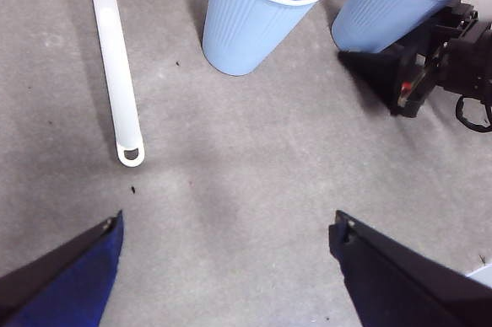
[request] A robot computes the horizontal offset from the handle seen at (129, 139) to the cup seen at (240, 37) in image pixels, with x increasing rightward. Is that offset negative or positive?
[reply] Positive
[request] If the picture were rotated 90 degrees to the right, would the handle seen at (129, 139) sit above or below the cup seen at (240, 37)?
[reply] Above
